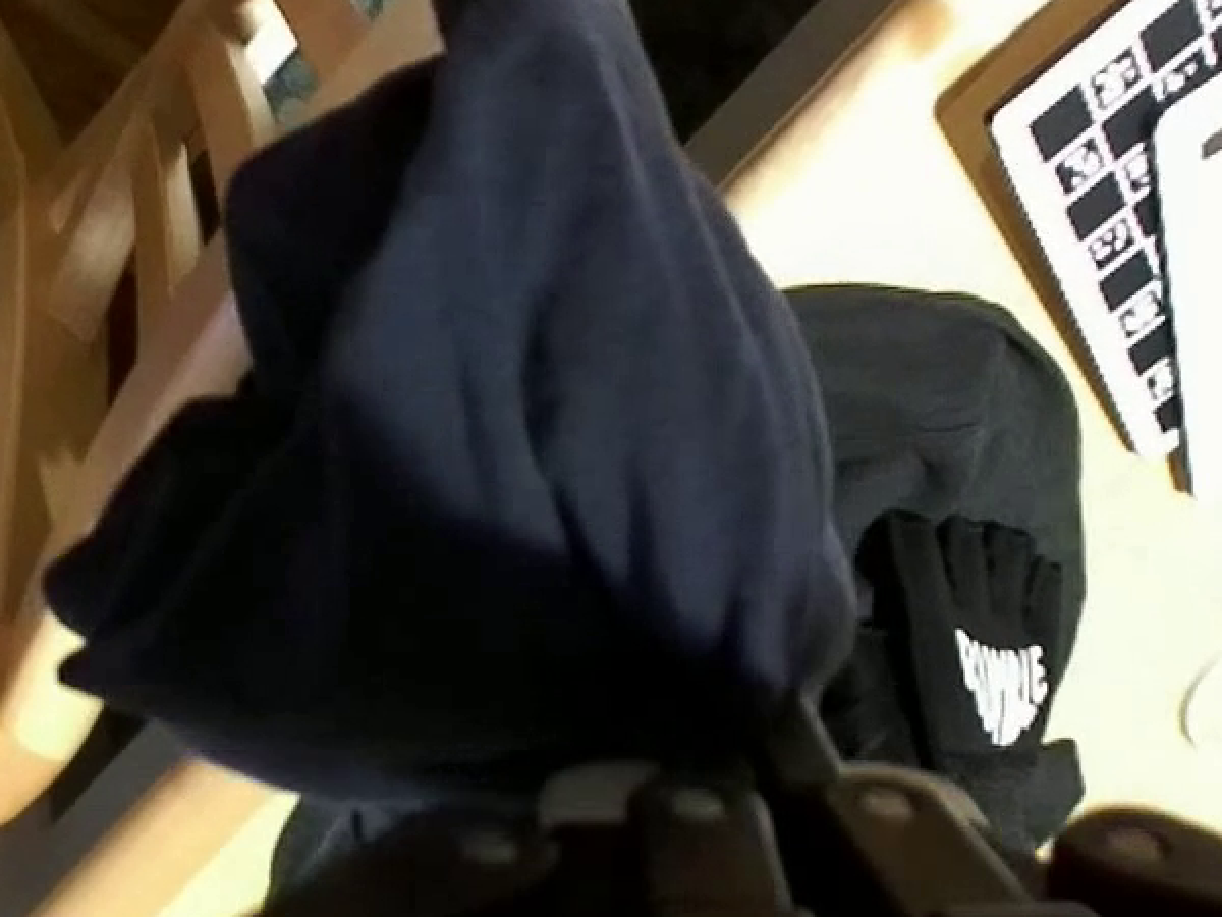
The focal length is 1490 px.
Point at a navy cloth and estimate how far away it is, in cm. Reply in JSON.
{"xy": [457, 567], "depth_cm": 15.4}
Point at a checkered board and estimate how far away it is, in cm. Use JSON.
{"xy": [1072, 109], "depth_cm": 47.0}
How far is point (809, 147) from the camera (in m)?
0.48
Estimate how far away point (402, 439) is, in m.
0.15
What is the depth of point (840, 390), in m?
0.52
